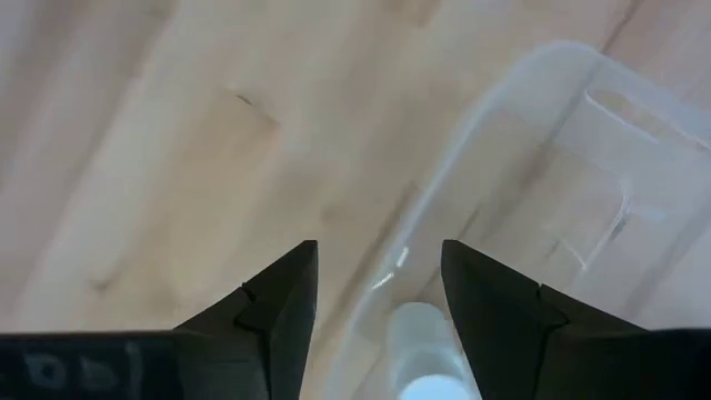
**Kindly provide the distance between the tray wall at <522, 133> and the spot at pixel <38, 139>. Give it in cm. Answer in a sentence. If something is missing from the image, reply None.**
The estimated distance from the spot at pixel <38, 139> to the tray wall at <522, 133> is 29.9 centimeters.

